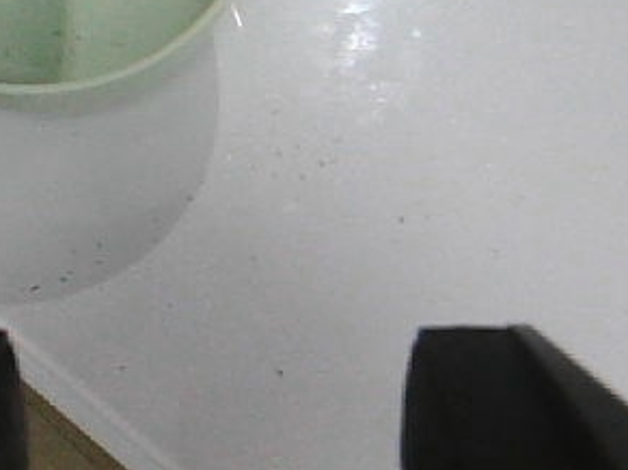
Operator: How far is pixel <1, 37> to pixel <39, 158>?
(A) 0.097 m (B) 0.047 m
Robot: B
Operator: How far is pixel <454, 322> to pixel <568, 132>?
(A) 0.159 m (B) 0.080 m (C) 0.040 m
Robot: B
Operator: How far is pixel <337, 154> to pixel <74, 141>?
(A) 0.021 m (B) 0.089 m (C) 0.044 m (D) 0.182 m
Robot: B
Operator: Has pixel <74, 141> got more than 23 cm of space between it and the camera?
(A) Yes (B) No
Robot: A
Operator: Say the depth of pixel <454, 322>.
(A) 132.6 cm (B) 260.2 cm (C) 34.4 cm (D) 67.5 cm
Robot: C
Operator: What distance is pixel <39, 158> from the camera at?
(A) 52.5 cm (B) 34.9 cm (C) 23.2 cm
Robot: B
